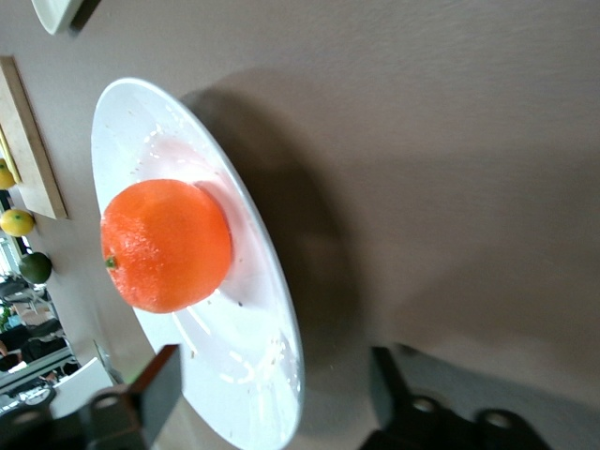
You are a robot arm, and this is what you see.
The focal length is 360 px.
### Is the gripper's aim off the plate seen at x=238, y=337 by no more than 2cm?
No

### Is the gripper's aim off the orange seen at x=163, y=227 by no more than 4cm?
No

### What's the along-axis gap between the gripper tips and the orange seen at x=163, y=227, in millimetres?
19mm in the pointing direction.

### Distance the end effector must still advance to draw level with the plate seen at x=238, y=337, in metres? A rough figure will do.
That'd be 0.06m.

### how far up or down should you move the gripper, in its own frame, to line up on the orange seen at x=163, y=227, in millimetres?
Move 58mm up.

